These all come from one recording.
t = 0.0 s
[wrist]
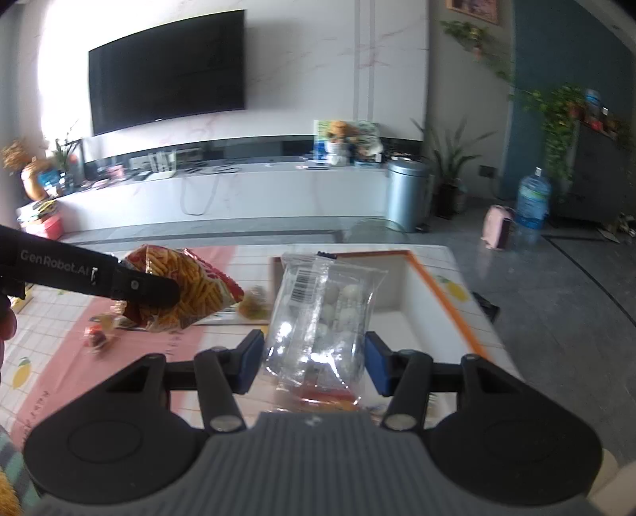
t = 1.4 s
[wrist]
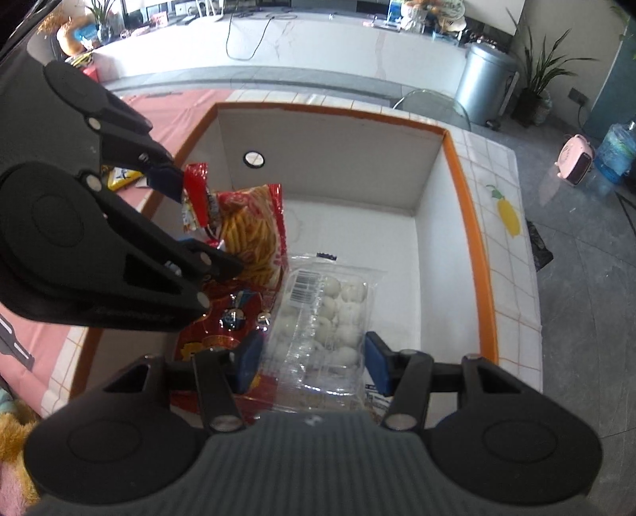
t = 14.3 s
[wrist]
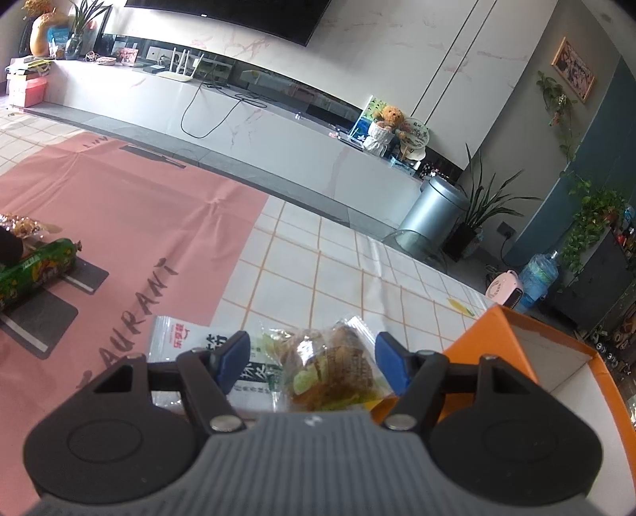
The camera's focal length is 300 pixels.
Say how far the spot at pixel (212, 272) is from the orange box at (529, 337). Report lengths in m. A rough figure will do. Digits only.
0.2
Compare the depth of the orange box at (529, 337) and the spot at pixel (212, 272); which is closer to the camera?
orange box at (529, 337)
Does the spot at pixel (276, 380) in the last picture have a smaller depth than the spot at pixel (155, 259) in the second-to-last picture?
no
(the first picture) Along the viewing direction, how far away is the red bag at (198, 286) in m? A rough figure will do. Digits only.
0.2
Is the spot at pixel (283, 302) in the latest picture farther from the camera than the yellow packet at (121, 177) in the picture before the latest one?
no
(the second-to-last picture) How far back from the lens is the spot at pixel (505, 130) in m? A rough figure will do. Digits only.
1.2
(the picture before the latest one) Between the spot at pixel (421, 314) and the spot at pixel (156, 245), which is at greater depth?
spot at pixel (421, 314)
